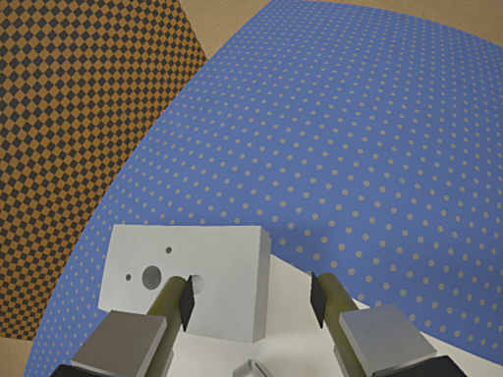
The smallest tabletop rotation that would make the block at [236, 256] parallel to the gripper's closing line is 6°.
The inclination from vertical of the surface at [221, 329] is 90°.
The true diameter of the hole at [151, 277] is 2 cm.
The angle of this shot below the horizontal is 59°.
